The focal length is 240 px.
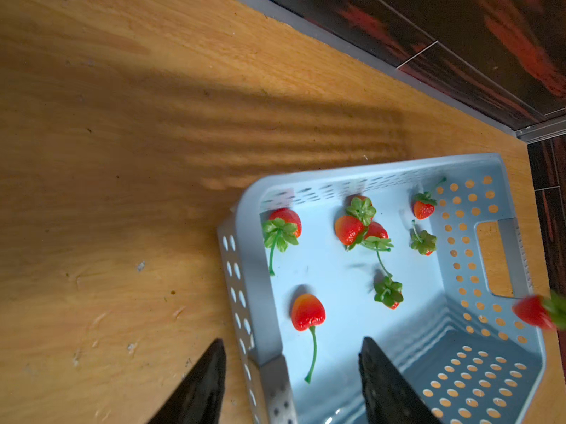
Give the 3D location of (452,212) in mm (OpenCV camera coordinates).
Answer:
(207, 1, 288)

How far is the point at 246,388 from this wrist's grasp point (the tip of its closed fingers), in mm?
98

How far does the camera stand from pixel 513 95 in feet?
1.47

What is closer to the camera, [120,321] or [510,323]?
[120,321]

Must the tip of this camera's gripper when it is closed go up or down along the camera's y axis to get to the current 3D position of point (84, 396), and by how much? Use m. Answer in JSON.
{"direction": "down", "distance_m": 0.040}

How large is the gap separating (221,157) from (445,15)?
294mm

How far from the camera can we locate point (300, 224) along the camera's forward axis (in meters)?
0.18

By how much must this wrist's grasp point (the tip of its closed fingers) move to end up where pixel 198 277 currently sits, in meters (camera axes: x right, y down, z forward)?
(-0.057, -0.009, 0.065)

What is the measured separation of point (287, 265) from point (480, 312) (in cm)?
25.7

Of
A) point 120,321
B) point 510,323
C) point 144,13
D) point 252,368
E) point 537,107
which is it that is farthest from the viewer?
point 537,107

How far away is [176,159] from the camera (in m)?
0.16

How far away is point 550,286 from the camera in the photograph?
587mm

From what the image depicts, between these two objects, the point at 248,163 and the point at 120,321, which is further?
the point at 248,163

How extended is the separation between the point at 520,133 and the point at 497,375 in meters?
0.66

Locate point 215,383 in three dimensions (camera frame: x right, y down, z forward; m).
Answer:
(-0.023, 0.055, 0.082)

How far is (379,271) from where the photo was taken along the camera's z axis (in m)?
0.25

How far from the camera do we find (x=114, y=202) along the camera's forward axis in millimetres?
142

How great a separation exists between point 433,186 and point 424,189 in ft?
0.04

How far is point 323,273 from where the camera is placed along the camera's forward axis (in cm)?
21.2

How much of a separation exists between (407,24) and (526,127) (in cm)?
58.5

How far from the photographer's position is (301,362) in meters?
0.19

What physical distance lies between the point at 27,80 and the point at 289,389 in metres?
0.20

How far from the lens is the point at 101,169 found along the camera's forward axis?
0.14 metres

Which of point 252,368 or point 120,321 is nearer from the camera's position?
point 252,368

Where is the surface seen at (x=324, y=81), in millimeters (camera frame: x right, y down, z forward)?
(44, -129, 249)

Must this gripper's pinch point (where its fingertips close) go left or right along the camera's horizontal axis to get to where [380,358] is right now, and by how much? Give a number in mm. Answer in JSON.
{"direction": "right", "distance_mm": 29}

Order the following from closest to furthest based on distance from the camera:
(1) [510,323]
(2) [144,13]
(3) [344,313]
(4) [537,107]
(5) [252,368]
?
(5) [252,368] → (2) [144,13] → (3) [344,313] → (1) [510,323] → (4) [537,107]
